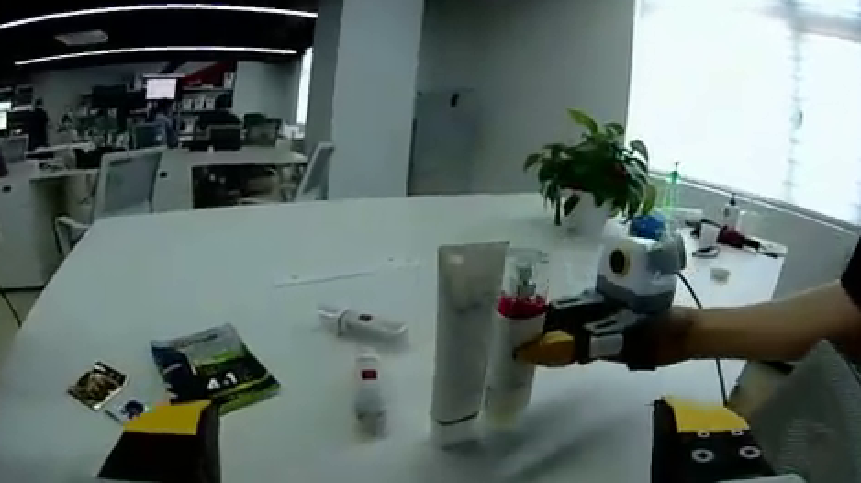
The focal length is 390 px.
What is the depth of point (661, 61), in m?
2.134
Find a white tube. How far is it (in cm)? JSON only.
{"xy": [470, 270], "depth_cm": 26.9}
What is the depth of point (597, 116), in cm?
257.2
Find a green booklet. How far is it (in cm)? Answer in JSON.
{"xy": [208, 366], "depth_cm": 35.9}
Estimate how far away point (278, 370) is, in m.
0.385
